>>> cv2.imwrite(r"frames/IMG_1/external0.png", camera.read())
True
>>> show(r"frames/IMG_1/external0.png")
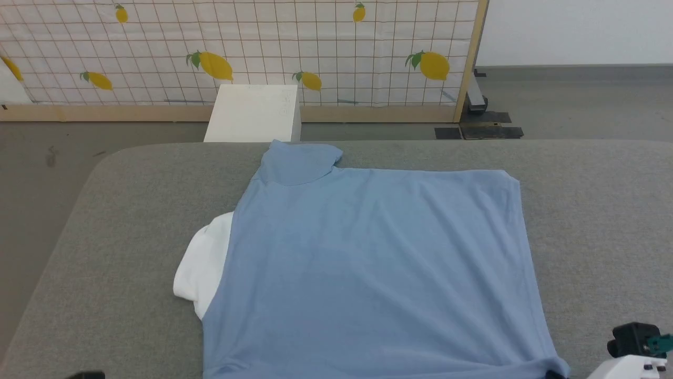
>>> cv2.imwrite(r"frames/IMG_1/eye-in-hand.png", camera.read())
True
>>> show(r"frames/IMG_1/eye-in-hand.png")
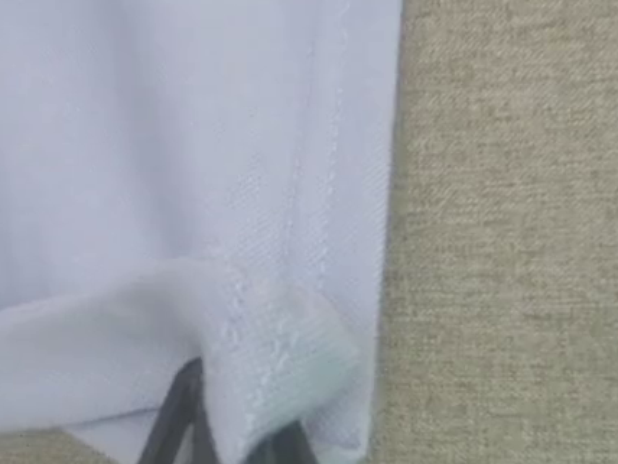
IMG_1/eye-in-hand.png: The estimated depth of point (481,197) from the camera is 14.4 cm.
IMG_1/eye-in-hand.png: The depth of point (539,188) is 14.3 cm.
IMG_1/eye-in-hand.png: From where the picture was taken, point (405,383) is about 14.6 cm away.
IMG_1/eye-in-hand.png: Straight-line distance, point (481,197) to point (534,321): 2.6 cm.
